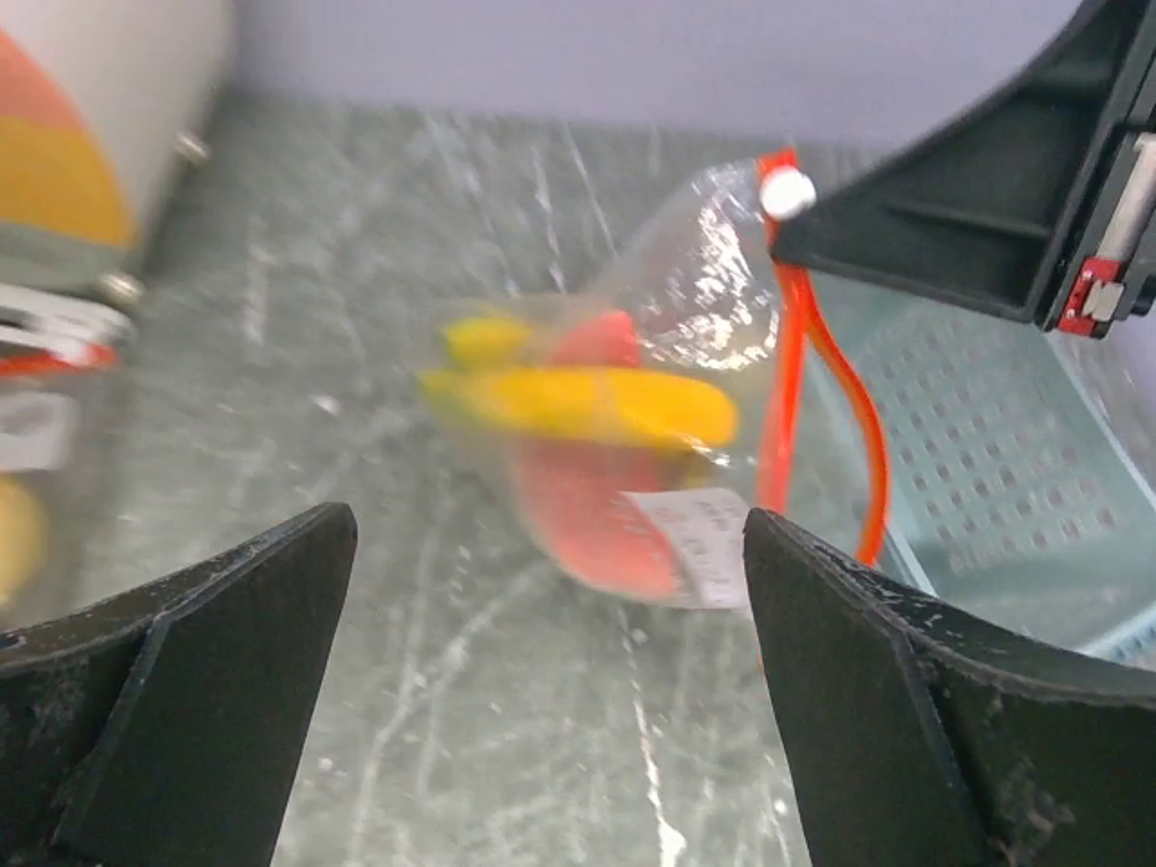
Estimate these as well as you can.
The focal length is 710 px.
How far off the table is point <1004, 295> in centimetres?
33.0
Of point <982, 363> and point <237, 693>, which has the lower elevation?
point <982, 363>
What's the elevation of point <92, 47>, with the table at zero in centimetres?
18.1
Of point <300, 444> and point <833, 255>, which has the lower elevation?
point <300, 444>
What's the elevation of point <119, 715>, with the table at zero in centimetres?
36.8
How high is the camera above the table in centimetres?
45.7
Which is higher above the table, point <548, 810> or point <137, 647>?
point <137, 647>
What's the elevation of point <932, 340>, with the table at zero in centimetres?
9.6
